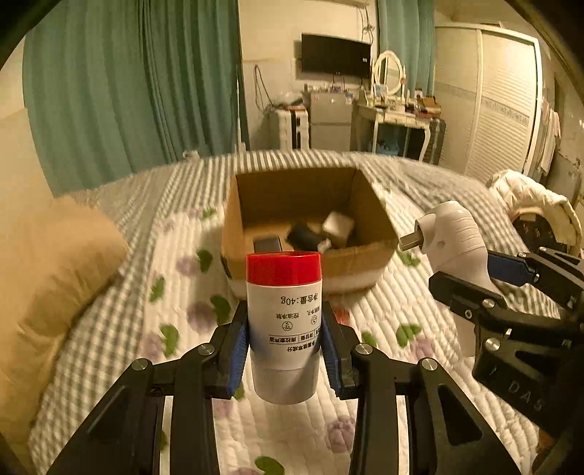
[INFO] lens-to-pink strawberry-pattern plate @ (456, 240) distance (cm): not in view
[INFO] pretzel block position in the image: pretzel block not visible
[INFO] the spot at pixel (233, 122) vs the open cardboard box @ (372, 256) nearer: open cardboard box @ (372, 256)
[INFO] white block pixel: (339, 227)
[INFO] distance camera to the red cap @ (284, 270) (cm): 8.5
